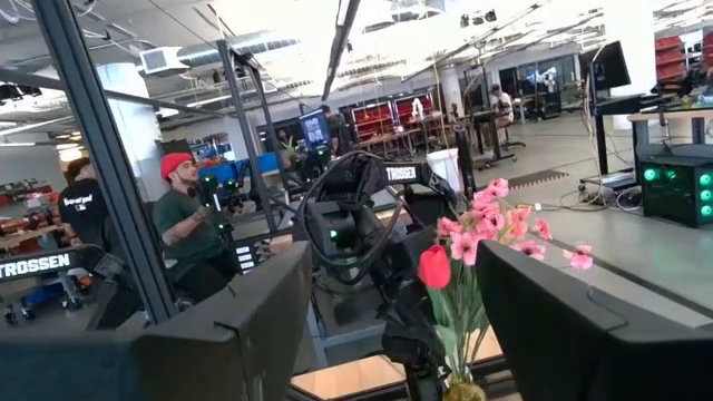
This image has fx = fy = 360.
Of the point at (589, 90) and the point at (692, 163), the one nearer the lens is the point at (692, 163).
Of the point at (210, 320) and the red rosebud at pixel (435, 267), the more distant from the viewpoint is the red rosebud at pixel (435, 267).
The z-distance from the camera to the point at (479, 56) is 4.9 metres.
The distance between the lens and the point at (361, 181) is 0.5 metres.
